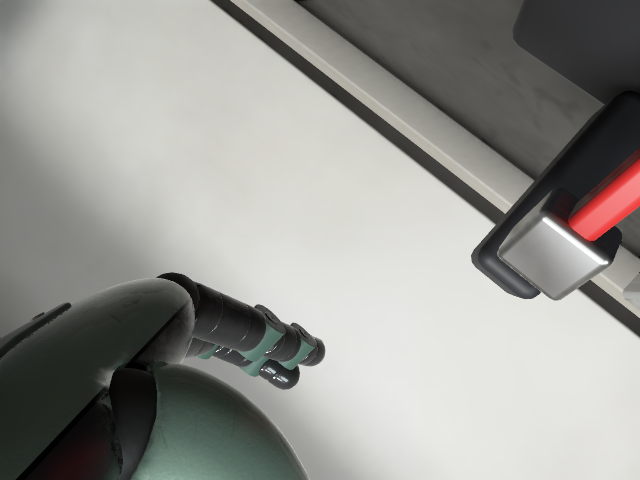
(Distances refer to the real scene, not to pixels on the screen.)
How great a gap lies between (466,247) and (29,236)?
2.202ft

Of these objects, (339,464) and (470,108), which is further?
(339,464)

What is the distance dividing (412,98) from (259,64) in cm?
28.0

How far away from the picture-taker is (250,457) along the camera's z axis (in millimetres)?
75

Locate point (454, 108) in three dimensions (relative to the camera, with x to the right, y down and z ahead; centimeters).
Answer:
(13.7, -13.4, 47.1)

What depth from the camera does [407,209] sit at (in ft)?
2.030

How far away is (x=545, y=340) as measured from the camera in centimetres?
57.4

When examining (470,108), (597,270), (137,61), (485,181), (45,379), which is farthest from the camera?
(137,61)

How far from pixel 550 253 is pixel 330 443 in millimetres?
552

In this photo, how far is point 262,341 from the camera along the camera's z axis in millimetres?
146

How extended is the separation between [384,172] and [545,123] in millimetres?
286

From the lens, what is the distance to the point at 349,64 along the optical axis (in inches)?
20.17

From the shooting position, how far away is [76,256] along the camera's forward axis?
722mm

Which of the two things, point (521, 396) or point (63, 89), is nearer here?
point (521, 396)

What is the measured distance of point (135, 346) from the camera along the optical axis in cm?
8.1

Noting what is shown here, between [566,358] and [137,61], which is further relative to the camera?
[137,61]

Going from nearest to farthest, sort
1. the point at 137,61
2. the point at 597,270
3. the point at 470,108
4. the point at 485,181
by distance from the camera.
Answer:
the point at 597,270
the point at 470,108
the point at 485,181
the point at 137,61

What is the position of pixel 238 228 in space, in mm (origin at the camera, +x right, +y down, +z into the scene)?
(-118, -17, 668)

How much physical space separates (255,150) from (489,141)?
330mm

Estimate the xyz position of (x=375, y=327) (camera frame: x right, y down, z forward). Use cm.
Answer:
(7.4, 11.7, 61.9)

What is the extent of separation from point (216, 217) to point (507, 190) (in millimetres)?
399

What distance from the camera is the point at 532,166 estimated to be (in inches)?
17.84

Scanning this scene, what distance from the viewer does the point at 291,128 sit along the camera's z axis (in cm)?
65.9
